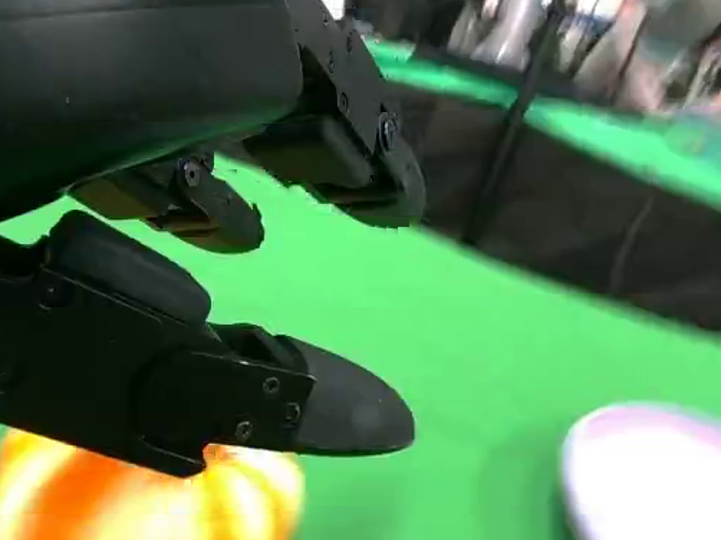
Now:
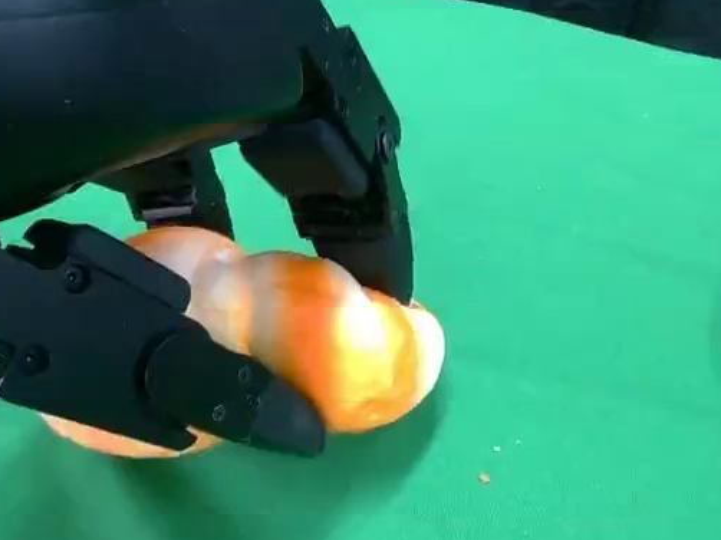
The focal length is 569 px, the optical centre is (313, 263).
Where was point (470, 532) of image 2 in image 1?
out of view
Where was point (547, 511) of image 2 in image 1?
out of view
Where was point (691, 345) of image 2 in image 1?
[445, 491]
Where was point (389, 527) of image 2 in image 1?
out of view
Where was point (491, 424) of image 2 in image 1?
out of view
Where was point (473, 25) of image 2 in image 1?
[325, 222]
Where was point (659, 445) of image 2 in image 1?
out of view
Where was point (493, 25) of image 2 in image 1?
[341, 224]
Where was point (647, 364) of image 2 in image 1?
[412, 504]
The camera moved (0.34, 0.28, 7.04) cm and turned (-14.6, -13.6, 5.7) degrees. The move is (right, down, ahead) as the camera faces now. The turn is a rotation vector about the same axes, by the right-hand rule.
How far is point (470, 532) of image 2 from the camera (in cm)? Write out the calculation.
Same point in image 1: out of view, so can't triangulate
Depth by eye ≈ 14.7 cm
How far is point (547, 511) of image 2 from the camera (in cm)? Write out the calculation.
Same point in image 1: out of view, so can't triangulate
Depth by eye ≈ 15.0 cm
